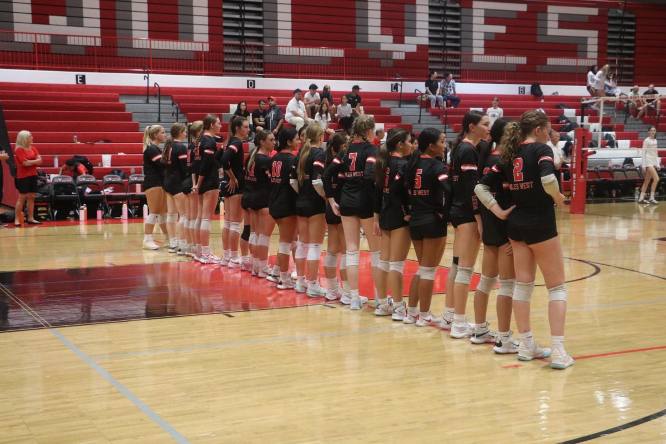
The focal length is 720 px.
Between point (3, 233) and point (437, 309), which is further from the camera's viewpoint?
point (3, 233)

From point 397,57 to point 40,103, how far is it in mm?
12406

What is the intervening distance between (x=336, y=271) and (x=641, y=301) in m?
3.19

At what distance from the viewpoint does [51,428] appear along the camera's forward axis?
13.3 feet

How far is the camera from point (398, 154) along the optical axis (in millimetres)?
6598

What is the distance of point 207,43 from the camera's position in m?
22.9

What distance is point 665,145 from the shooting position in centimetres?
2400

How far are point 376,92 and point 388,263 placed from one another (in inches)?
712

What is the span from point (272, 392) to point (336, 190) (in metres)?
2.99

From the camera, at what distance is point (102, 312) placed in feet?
23.4

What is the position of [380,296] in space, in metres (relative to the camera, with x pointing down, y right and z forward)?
(0.71, 0.45, 6.85)

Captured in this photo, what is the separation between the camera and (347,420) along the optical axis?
13.6 ft

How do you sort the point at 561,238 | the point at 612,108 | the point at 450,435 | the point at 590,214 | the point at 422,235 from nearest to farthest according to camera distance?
the point at 450,435
the point at 422,235
the point at 561,238
the point at 590,214
the point at 612,108

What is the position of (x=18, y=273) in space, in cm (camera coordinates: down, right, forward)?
(67, -407, 927)

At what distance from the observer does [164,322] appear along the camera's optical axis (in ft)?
22.0

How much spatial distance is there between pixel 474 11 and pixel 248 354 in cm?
2383

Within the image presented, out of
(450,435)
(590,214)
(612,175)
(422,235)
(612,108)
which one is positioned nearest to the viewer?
(450,435)

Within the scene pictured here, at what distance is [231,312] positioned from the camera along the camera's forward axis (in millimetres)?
7109

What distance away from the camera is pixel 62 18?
2131 cm

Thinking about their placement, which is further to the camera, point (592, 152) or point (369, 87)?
point (369, 87)

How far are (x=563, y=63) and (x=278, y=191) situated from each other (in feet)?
74.3

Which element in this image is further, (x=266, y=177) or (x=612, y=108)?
(x=612, y=108)

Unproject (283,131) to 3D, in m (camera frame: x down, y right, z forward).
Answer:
(-1.04, -0.56, 8.22)
